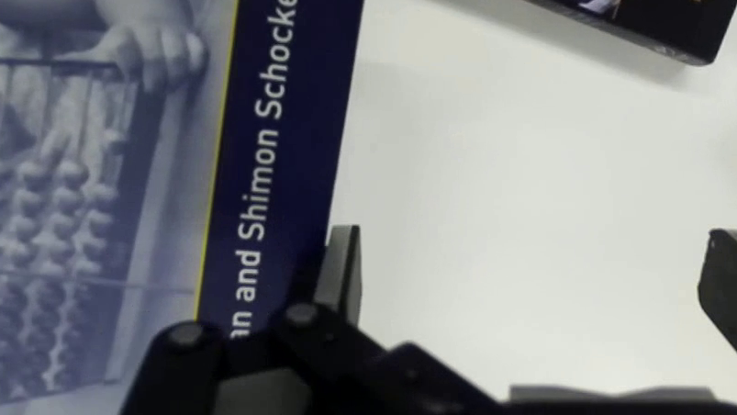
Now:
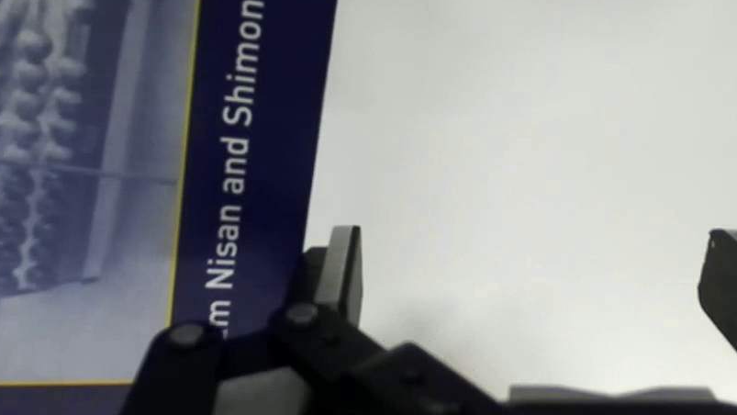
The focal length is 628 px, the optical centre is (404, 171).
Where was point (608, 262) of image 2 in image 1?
hidden
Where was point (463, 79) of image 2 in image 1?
[410, 214]
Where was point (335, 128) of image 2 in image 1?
hidden
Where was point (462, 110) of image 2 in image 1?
[407, 242]
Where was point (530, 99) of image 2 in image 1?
[472, 236]
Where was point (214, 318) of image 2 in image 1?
out of view
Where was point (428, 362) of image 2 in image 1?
on the gripper
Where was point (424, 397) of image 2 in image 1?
on the gripper
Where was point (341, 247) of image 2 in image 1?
on the gripper
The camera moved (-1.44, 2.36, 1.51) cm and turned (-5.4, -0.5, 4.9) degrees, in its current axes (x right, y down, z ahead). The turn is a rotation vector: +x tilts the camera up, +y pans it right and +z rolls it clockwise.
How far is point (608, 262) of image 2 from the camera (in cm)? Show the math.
Same point in image 1: hidden, so can't triangulate
Depth ~ 23.1 cm
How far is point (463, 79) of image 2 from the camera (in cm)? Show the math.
Same point in image 1: (410, 214)
Lens distortion: small
With the camera's turn undone = (410, 214) rotated by (5.4, 0.5, -4.9) degrees = (417, 154)
Shift in y = 154 - 79 = 75 px
Pixels from centre = 154 - 171 = -17 px
Depth = (focal length * move down - pixels from centre * move ahead) / shift = (628 * 2.36 - (-17) * 1.51) / 75 = (1482.08 - (-25.67)) / 75 = 1507.75 / 75 = 20.1 cm
